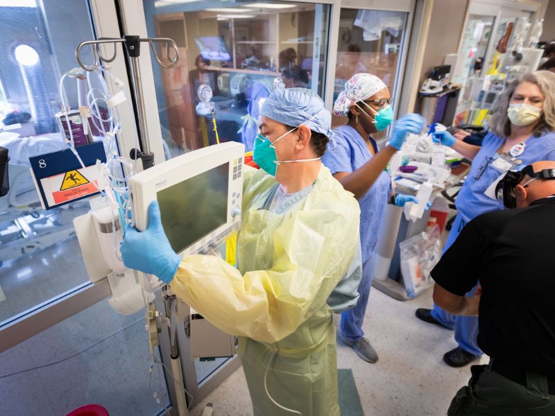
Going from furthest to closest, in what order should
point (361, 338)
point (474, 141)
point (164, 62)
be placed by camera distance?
point (474, 141), point (361, 338), point (164, 62)

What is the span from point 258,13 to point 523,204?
5.00ft

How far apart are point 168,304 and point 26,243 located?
0.57 metres

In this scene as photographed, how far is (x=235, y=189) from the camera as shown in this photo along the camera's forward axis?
3.37 feet

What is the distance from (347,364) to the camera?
2.11 m

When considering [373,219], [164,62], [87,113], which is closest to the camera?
[87,113]

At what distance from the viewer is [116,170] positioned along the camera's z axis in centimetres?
122

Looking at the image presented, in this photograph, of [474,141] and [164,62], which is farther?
[474,141]

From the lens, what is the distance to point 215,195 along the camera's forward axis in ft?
3.15

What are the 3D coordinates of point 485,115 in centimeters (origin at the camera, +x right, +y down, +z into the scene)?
(269, -120, 435)

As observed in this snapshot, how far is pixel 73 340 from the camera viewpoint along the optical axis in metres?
1.55

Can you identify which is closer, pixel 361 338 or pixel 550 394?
pixel 550 394

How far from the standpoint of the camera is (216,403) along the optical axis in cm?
187

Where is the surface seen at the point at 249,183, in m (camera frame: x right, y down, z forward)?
(-0.11, -0.09, 1.29)

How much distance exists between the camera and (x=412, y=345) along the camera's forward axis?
225cm

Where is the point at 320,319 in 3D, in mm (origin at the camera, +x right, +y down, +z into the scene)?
(137, 360, 1079)

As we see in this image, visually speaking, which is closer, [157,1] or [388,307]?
[157,1]

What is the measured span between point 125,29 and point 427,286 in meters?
2.63

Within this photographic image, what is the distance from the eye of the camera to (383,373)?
6.75 feet

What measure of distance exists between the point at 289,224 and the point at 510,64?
17.6 feet

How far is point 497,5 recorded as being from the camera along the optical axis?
406 centimetres

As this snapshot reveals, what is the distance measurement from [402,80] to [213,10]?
2.12m

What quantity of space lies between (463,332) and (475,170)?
0.98 meters
